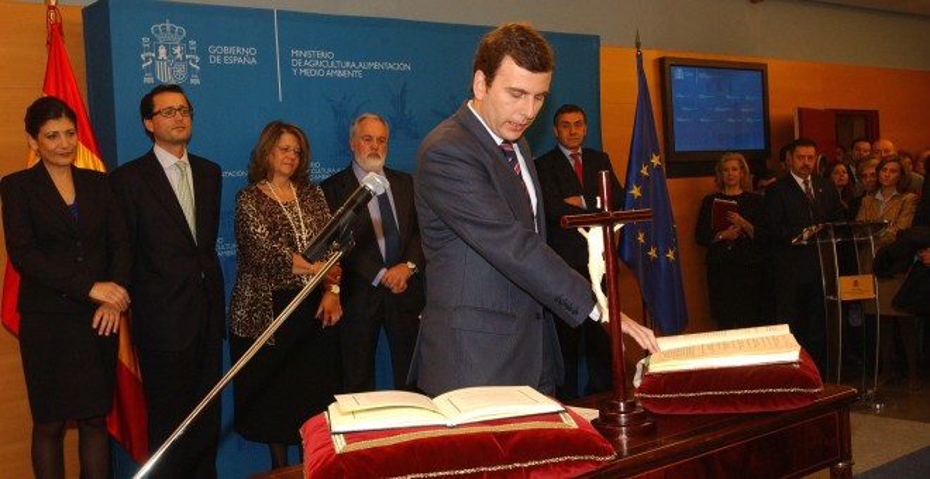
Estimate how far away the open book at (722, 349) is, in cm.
226.8
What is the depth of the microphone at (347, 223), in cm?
185.5
